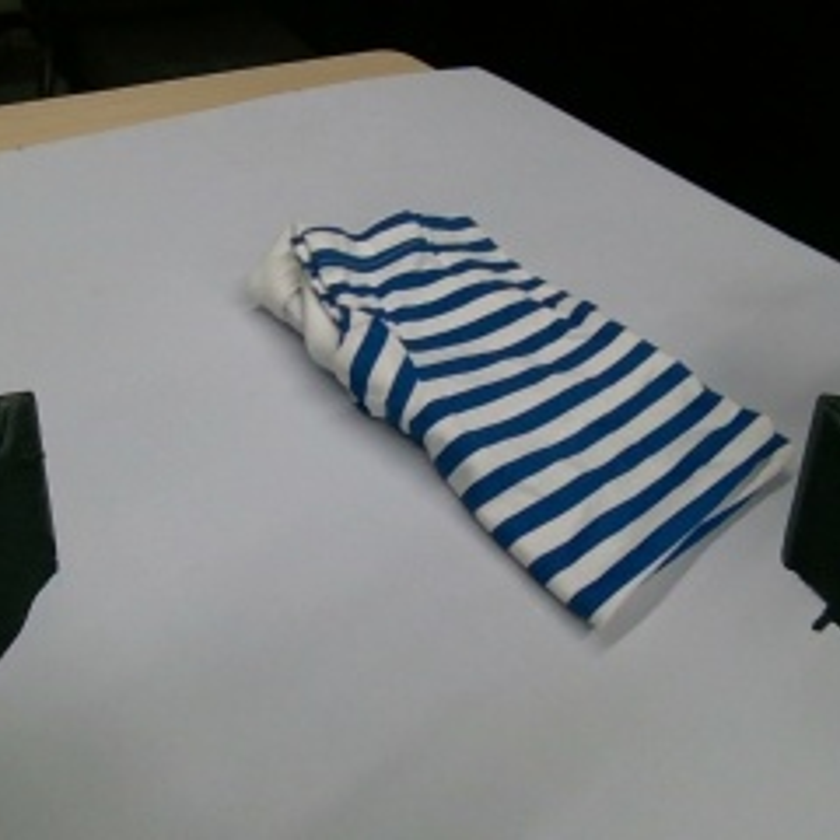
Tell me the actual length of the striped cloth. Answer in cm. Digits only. 20.6
